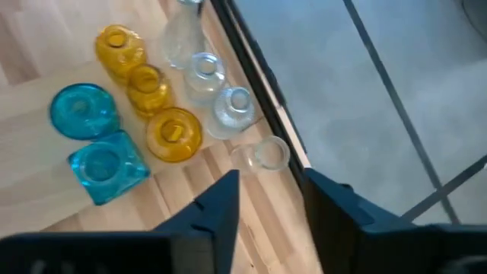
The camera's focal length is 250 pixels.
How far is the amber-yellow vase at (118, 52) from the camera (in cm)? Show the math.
Physical size ≈ 5.8 cm
Edge pixels: (105, 68), (135, 33)
Apparent size = √((135 - 105)² + (68 - 33)²) = 46 px
Depth = focal length × physical size / apparent size = 250 × 5.8 / 46 = 31.5 cm
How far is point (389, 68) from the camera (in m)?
1.721
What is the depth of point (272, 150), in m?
0.323
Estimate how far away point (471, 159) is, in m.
1.813
